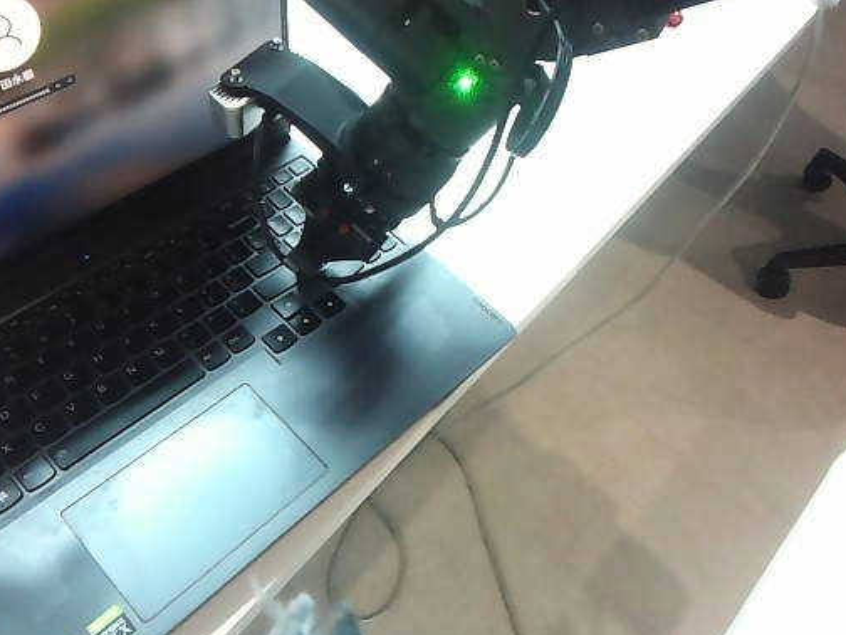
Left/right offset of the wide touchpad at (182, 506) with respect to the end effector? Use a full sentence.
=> Seen from the wrist camera, the wide touchpad at (182, 506) is offset from the fingertips by 11.1cm left.
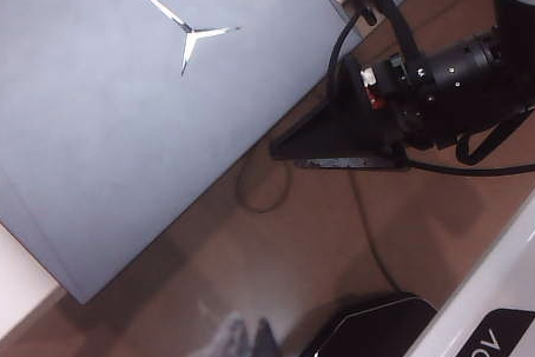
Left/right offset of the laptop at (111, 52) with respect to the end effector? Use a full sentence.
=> Seen from the wrist camera, the laptop at (111, 52) is offset from the fingertips by 13.5cm left.
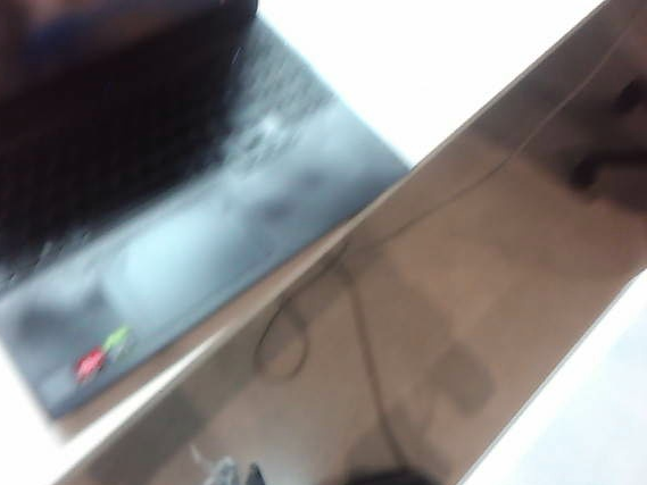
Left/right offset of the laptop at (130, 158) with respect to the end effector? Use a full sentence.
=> Seen from the wrist camera, the laptop at (130, 158) is offset from the fingertips by 13.0cm left.
